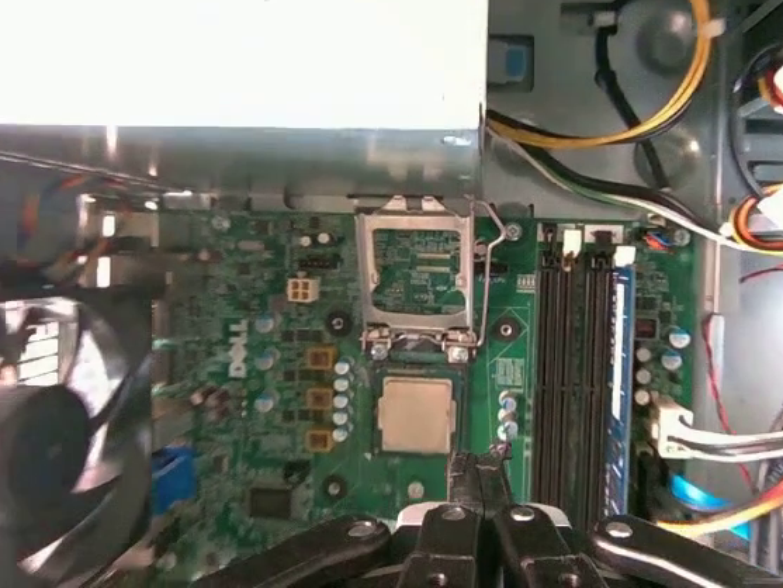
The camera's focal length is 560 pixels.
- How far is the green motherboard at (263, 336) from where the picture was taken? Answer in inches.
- Roughly 10.0 in.
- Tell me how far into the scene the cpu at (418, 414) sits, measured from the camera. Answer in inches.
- It's about 9.5 in away.
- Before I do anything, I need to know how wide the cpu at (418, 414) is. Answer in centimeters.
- The cpu at (418, 414): about 3.4 cm.
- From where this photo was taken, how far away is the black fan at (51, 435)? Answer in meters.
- Approximately 0.158 m.
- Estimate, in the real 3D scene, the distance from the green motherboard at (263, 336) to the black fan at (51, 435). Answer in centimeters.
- approx 10.1 cm
